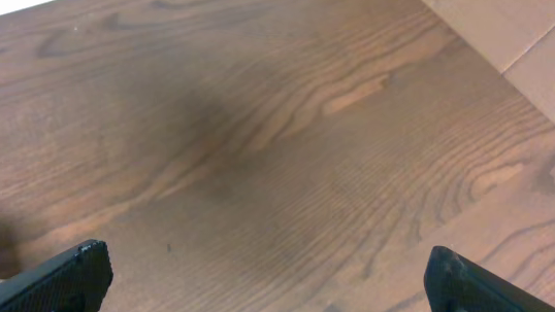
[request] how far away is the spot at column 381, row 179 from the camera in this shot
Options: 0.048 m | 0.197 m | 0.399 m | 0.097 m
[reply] 0.399 m
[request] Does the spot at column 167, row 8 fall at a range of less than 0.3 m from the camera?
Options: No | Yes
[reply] No
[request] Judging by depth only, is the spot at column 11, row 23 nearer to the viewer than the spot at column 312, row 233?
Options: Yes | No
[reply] No
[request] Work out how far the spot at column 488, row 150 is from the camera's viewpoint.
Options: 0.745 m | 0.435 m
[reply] 0.435 m
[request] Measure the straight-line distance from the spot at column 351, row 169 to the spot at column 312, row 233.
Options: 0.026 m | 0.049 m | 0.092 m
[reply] 0.092 m
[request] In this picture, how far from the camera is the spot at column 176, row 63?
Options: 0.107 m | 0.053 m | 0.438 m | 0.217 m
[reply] 0.438 m
